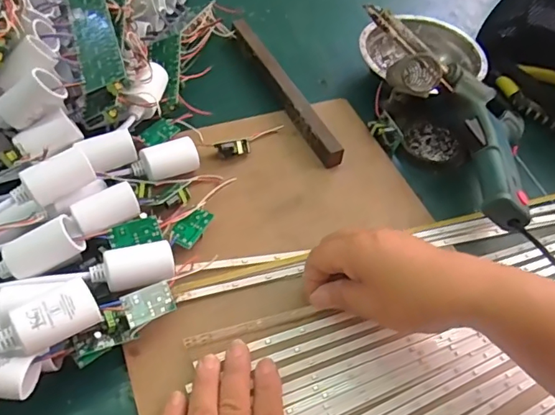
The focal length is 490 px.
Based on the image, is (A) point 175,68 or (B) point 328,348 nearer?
(B) point 328,348

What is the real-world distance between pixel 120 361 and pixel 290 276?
13.1 centimetres

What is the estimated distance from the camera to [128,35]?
0.437 m

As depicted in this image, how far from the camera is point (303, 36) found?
0.568 metres

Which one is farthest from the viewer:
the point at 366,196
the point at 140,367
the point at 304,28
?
the point at 304,28

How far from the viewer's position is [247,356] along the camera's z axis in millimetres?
325

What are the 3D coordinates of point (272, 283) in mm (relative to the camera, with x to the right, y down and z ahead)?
(-4, 56, 363)

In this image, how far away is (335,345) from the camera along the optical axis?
1.117 feet

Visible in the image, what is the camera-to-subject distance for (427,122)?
487 millimetres

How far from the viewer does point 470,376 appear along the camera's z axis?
13.25 inches

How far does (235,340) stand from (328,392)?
7.0 cm

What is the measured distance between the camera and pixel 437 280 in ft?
0.920

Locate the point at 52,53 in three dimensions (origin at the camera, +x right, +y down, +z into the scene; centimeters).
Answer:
(-17.4, -11.9, 38.3)

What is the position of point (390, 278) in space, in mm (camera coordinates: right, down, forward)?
(67, 42, 294)

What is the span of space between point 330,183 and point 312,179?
0.64 inches

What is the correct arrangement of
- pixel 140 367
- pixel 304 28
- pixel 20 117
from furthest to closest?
pixel 304 28 > pixel 20 117 > pixel 140 367

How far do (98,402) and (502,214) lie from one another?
31.7cm

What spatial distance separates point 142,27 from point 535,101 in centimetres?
40.4

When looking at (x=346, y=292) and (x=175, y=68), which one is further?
(x=175, y=68)

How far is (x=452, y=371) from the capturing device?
0.337 meters

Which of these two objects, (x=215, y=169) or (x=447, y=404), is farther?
(x=215, y=169)

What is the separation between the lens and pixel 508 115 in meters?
0.442
